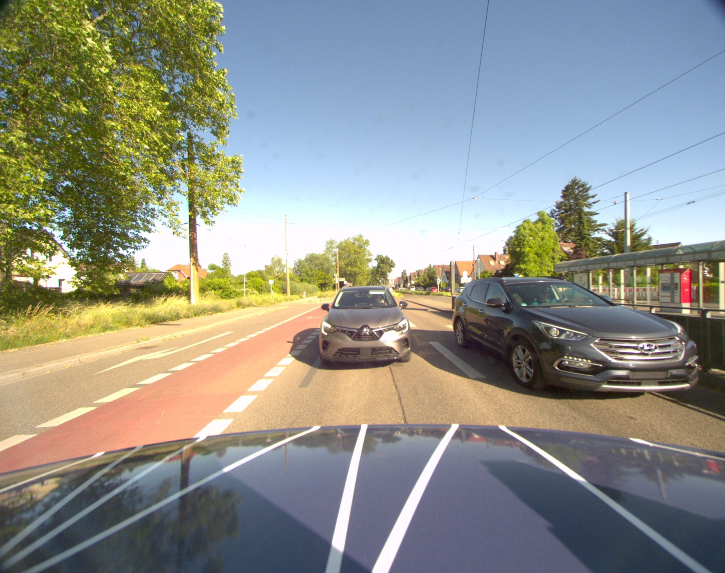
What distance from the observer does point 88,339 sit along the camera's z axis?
880cm

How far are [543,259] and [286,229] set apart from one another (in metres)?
36.9

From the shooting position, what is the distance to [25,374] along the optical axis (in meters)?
5.53

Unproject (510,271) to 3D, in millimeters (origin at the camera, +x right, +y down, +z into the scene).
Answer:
(25586, -2659, 46386)

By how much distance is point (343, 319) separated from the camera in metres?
5.35

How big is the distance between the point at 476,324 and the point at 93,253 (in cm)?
1730

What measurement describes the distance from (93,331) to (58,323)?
100 cm

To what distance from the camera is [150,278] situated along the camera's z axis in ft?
105

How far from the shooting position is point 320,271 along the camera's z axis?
63.5 m

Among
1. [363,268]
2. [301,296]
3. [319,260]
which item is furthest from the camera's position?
[363,268]

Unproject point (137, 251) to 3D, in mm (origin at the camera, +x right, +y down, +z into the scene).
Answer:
(-10662, -1650, 12864)

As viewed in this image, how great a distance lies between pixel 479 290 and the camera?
6.00 metres

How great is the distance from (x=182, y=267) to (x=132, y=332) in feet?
216

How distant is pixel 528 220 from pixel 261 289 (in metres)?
42.1

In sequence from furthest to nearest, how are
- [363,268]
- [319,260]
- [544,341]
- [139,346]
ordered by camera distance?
[363,268]
[319,260]
[139,346]
[544,341]

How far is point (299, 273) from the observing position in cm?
6686

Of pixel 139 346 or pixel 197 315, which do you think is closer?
pixel 139 346

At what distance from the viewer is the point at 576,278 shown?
18213 mm

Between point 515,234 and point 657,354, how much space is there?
44.3m

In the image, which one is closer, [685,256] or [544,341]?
[544,341]

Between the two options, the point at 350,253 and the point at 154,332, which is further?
the point at 350,253

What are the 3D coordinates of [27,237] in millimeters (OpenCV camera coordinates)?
(-10331, -1514, 8406)

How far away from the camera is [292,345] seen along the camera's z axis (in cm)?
808
